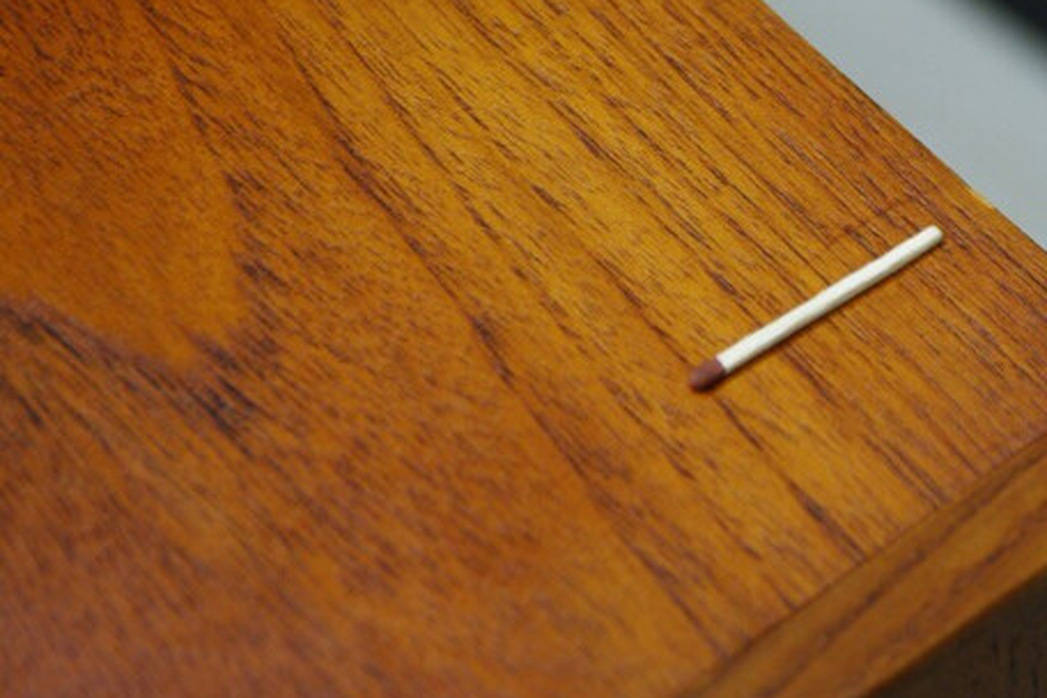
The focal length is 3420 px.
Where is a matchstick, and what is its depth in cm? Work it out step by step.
Position in the image: (811, 308)
Edges: (689, 384), (940, 230)
Size in the image = √((940 - 689)² + (384 - 230)²) = 294 px
True size ≈ 4.2 cm
Distance from the camera = focal length × true size / size in the image = 3420 × 4.2 / 294 = 48.9 cm
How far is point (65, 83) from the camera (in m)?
0.517
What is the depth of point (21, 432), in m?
0.477
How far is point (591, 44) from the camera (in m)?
0.525
